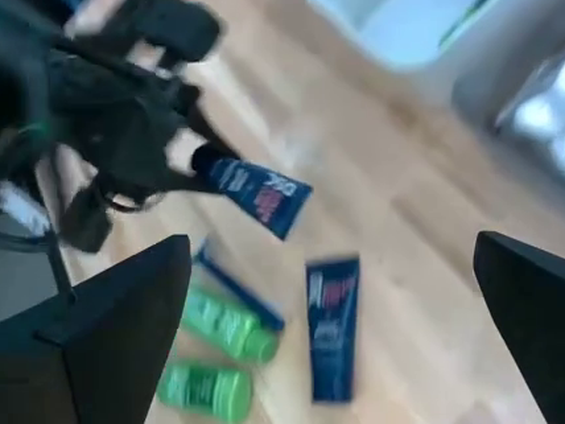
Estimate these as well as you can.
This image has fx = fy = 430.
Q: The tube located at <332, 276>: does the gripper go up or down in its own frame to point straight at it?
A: down
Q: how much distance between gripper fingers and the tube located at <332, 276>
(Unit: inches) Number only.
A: 9.1
